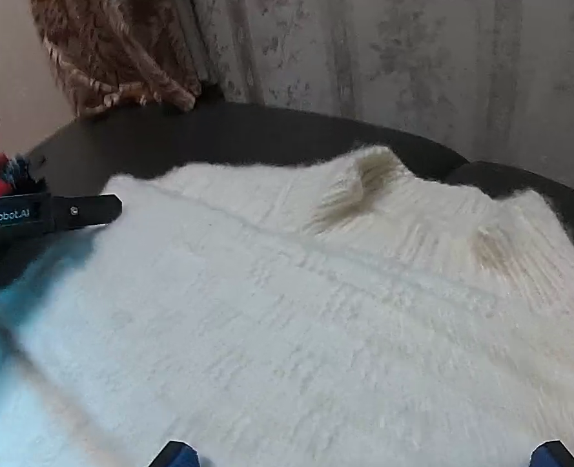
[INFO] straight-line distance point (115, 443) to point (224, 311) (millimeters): 79
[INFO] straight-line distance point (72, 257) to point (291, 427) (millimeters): 217
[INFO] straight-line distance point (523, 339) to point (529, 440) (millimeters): 47
